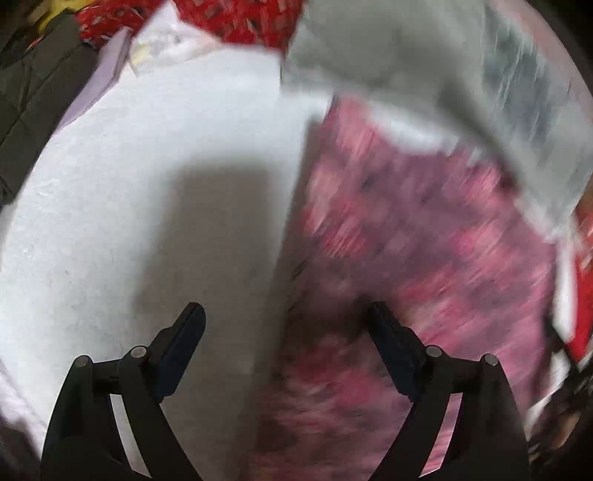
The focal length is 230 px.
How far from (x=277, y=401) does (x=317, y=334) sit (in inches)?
1.71

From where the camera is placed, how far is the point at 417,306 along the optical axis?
4.21 inches

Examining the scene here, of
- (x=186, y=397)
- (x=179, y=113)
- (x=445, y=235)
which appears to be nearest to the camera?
(x=186, y=397)

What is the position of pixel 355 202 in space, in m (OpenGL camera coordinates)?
(0.040, 0.023, -0.127)

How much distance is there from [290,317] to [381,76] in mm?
247

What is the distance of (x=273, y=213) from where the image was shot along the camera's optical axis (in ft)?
0.469

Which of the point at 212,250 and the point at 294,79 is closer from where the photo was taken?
the point at 212,250

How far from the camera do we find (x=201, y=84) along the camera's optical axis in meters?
0.200

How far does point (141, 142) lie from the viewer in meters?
0.156

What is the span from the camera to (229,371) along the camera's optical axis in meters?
0.104

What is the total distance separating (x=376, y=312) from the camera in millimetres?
97

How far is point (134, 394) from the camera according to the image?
1.72 inches

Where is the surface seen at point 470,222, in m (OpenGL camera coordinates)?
(0.137, 0.015, -0.130)

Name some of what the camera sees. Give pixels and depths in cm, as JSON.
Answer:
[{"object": "white bedspread", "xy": [141, 192], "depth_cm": 13.7}]

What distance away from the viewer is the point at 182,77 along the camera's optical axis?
0.207 metres

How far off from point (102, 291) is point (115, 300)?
0.042 ft

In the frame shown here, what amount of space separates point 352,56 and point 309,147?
12.6cm
